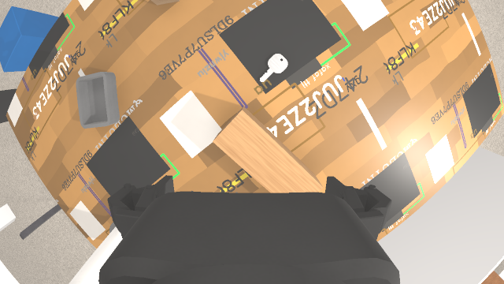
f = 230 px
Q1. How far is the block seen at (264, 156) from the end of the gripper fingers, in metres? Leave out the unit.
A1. 0.178

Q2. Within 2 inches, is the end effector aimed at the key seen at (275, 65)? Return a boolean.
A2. false

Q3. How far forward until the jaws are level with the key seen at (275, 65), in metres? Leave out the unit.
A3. 0.222

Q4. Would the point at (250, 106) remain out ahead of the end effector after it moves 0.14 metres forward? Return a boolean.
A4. true

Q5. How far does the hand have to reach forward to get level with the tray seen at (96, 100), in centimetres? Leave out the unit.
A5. 22.6

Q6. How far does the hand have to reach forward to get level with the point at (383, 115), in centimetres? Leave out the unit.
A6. 22.4

